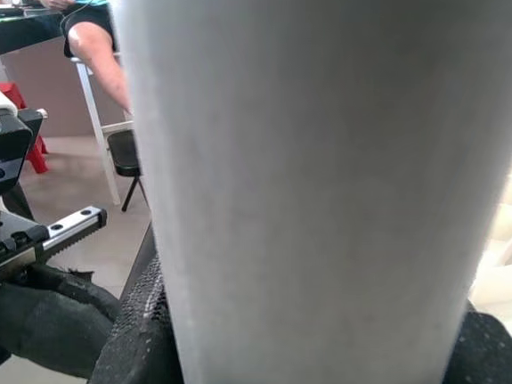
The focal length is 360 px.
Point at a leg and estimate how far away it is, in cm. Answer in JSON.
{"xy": [320, 170], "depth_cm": 4.7}
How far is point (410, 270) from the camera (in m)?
0.053
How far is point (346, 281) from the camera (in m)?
0.054
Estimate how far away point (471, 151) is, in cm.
4.7
